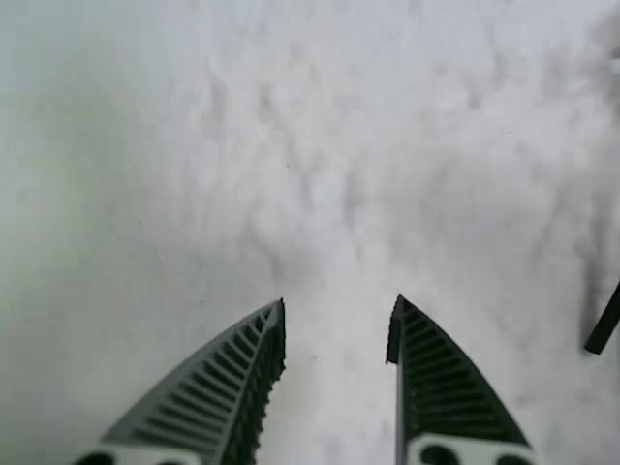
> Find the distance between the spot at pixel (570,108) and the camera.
15.1 centimetres
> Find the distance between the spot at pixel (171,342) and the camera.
15.9 centimetres
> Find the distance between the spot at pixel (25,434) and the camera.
16.0 centimetres
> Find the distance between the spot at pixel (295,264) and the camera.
15.6 centimetres
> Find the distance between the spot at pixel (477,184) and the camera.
15.2 centimetres
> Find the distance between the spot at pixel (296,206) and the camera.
15.7 centimetres
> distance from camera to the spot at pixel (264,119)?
16.0 centimetres
